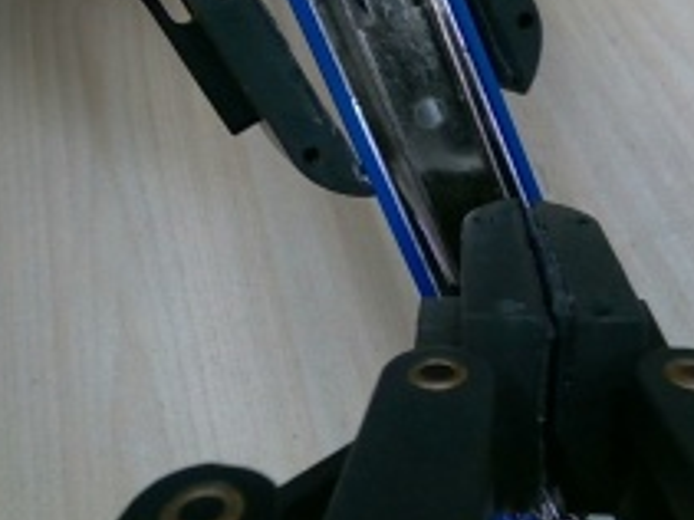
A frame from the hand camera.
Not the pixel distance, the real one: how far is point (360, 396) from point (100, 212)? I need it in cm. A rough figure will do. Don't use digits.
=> nine centimetres
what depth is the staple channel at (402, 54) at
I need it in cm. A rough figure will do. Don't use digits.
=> ten centimetres
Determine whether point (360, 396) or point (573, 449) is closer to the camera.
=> point (573, 449)
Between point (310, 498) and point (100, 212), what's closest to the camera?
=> point (310, 498)
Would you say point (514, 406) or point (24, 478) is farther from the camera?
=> point (24, 478)
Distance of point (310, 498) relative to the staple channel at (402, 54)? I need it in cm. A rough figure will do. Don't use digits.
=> six centimetres
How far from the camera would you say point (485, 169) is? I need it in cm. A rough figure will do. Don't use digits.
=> ten centimetres
